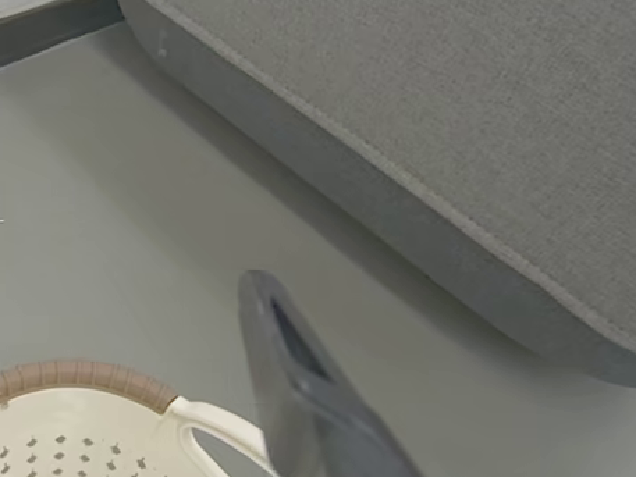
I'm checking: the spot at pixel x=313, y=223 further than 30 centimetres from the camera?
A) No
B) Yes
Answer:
B
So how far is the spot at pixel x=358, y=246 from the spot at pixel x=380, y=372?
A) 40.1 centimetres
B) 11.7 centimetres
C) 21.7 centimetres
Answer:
B
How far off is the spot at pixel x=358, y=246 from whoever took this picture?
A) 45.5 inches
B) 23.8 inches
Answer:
B
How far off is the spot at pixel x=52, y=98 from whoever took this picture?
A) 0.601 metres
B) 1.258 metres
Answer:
A
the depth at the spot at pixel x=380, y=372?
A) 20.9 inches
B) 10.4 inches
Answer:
A
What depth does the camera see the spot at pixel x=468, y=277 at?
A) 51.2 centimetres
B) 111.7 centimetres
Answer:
A
